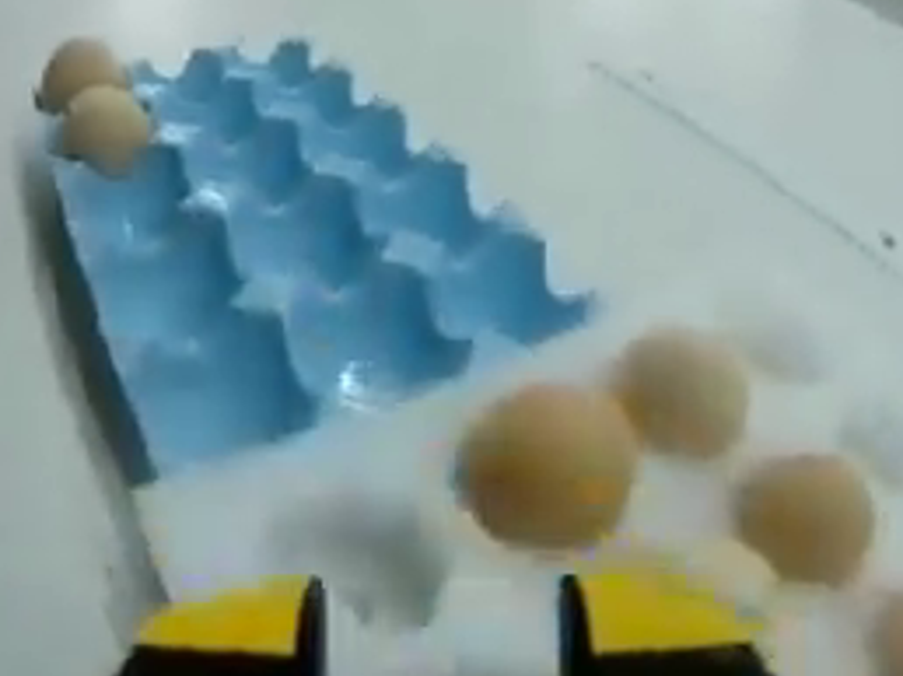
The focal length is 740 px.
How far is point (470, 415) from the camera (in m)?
0.18
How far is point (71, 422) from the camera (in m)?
0.20
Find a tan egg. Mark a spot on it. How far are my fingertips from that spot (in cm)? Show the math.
Where the fingertips would meet: pixel (505, 534), depth: about 12.8 cm
Tan egg: pixel (547, 464), depth: about 15.5 cm
Ahead = object depth - fingertip depth = 15.5 - 12.8 = 2.7 cm
Right of the fingertips: about 1.1 cm
Down from the fingertips: about -0.5 cm
Distance = sqrt(ahead^2 + right^2 + down^2) = sqrt(2.7^2 + 1.1^2 + (-0.5)^2) = 3.0 cm
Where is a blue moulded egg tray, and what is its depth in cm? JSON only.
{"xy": [218, 341], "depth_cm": 20.0}
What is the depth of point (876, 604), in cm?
14.0
